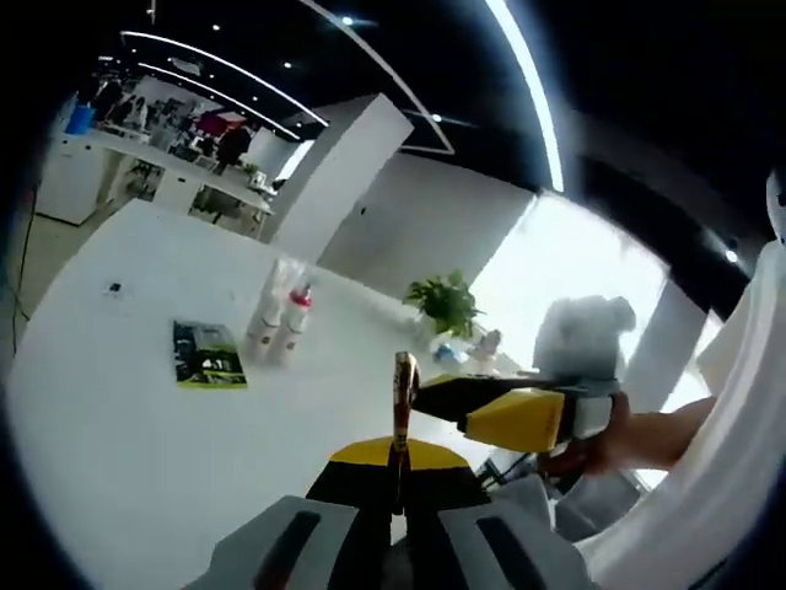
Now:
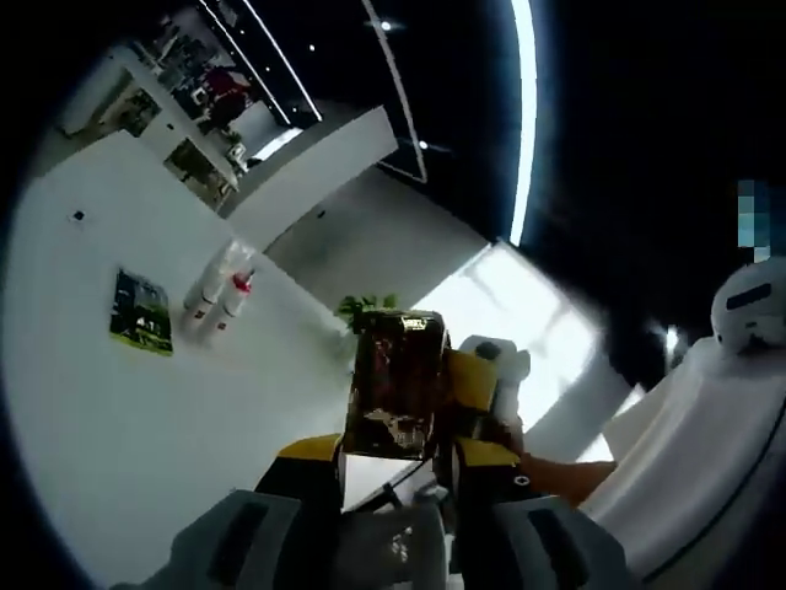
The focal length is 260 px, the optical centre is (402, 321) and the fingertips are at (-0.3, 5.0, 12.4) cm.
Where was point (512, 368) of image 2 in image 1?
[609, 322]
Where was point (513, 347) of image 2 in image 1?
[603, 300]
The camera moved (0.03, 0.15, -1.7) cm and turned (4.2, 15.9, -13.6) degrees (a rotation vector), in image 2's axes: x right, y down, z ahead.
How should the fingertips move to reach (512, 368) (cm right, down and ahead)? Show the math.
In image 1: (609, 322)
Lens distortion: too large to triangulate
Depth by eye ≈ 23.3 cm
Right of the camera ≈ 10.7 cm
Down from the camera ≈ 4.5 cm
From the fingertips = (right, down, depth) - fingertips = (10.7, 4.5, 23.3) - (-0.3, 5.0, 12.4) = (11.0, -0.5, 10.9) cm
Would closing now pinch that exact spot? no
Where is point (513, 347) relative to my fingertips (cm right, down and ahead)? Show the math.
In image 1: (603, 300)
Lens distortion: too large to triangulate
Depth by eye ≈ 24.3 cm
Right of the camera ≈ 11.2 cm
Down from the camera ≈ 2.6 cm
From the fingertips = (right, down, depth) - fingertips = (11.2, 2.6, 24.3) - (-0.3, 5.0, 12.4) = (11.5, -2.4, 11.9) cm
Would closing now pinch that exact spot? no
